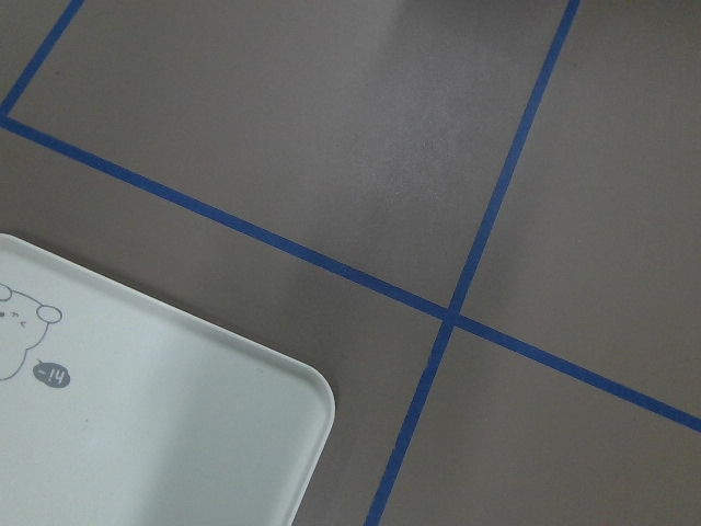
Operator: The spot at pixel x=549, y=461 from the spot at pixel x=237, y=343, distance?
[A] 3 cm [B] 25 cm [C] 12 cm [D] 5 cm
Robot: [B]
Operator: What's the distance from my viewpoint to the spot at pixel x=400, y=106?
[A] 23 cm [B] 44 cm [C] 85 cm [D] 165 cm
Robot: [B]
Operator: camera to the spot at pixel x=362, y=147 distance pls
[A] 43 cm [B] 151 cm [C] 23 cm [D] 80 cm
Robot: [A]
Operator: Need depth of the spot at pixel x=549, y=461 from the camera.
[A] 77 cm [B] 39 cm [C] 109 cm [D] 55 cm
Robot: [B]
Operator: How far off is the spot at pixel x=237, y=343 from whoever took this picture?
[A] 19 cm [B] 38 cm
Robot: [B]
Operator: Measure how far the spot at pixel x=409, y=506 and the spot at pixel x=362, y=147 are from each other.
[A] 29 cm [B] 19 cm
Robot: [A]
